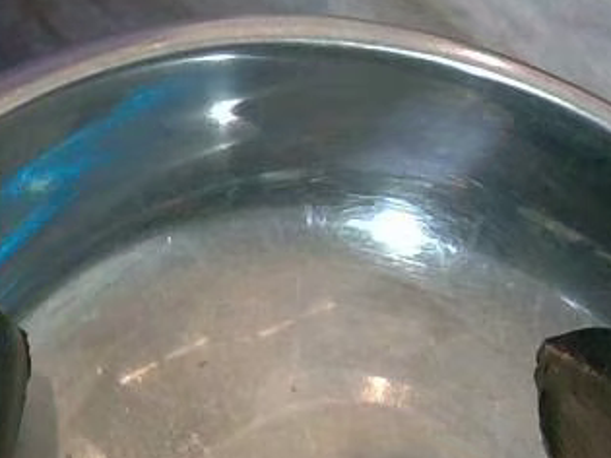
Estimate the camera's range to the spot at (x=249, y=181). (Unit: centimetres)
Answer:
13
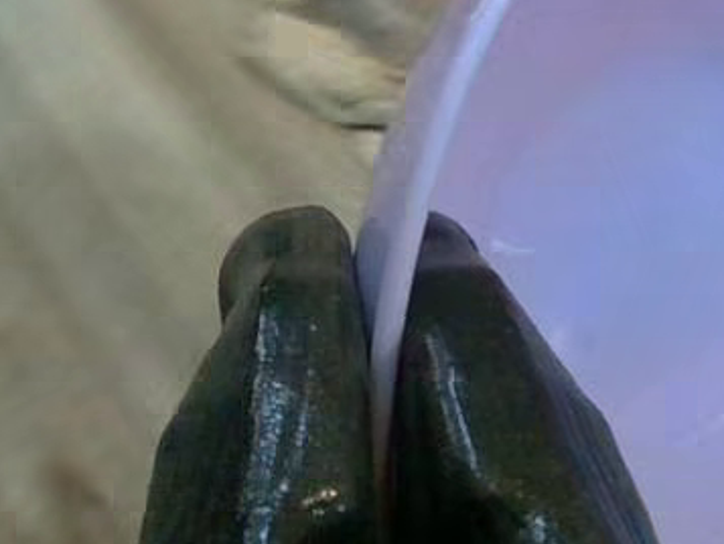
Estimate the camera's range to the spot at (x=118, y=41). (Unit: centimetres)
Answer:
38
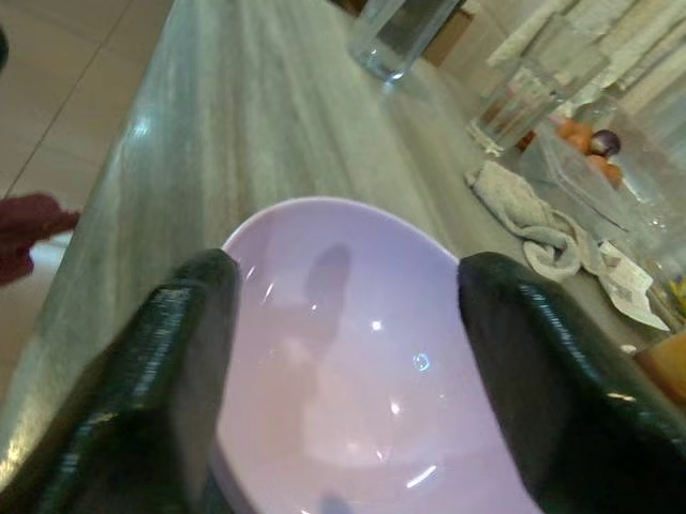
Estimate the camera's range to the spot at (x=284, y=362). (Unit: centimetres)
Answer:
18
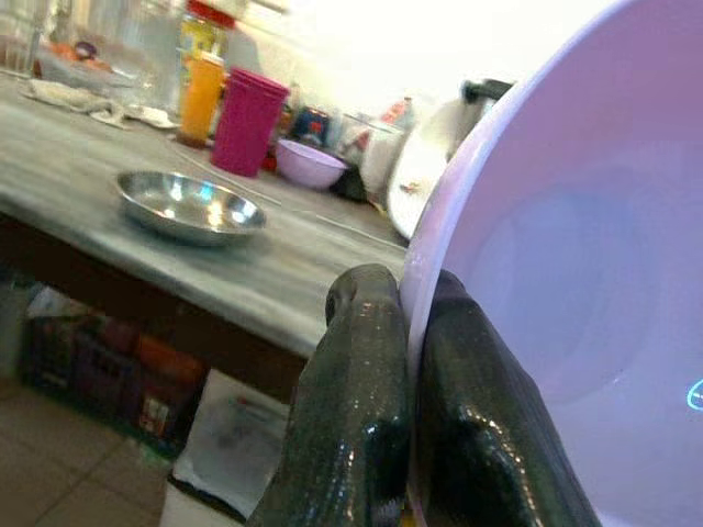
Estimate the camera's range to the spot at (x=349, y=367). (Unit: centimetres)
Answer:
6
